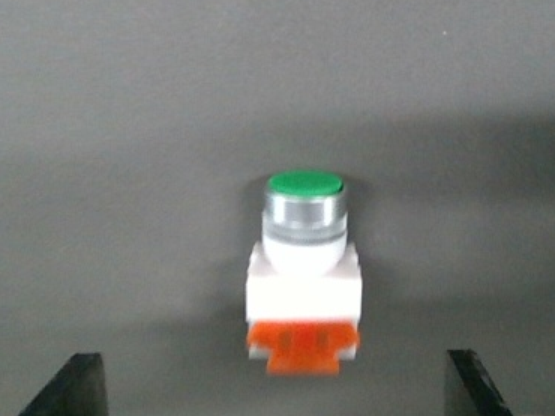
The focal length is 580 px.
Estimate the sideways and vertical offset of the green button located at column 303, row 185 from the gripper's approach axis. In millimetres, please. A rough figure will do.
7 mm to the right, 55 mm up
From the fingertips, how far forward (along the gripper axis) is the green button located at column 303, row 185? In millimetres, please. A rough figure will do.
26 mm
